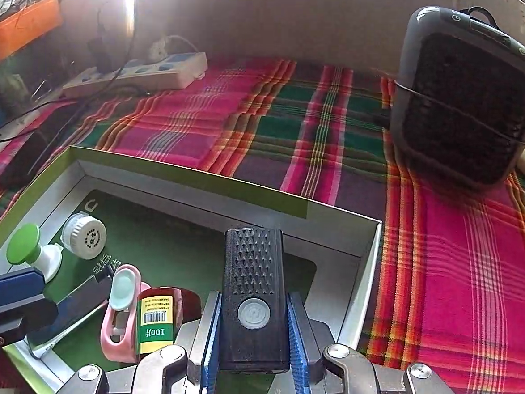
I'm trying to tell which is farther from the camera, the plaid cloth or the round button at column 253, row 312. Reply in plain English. The plaid cloth, I'd say.
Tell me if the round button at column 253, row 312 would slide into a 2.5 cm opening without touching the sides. Yes.
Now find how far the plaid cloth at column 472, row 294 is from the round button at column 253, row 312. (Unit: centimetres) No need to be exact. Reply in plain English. 14 cm or so.
